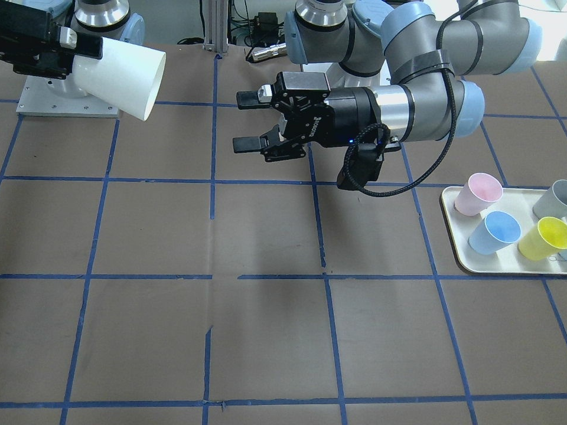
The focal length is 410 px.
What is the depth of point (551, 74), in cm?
122.2
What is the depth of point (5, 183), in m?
0.943
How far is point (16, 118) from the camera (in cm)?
104.1
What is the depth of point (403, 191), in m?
0.989
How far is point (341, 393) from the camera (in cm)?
75.2
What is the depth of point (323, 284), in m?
0.857
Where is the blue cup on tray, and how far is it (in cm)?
(498, 230), 89.5 cm
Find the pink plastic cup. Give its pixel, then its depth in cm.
(480, 190), 93.9 cm
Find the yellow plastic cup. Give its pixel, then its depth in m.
(551, 235), 0.884 m
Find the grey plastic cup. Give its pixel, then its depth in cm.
(564, 197), 93.1 cm
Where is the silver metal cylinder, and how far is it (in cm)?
(274, 51), 118.0 cm
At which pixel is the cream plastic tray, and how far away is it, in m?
(508, 237), 0.873 m
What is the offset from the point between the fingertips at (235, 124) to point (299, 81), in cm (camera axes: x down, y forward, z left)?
-3.7, -5.6, -7.4
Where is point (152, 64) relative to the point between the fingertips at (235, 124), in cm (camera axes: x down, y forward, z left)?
-4.3, -9.2, 8.6
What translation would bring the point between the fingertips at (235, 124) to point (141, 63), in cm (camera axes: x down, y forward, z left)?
-4.4, -9.4, 9.7
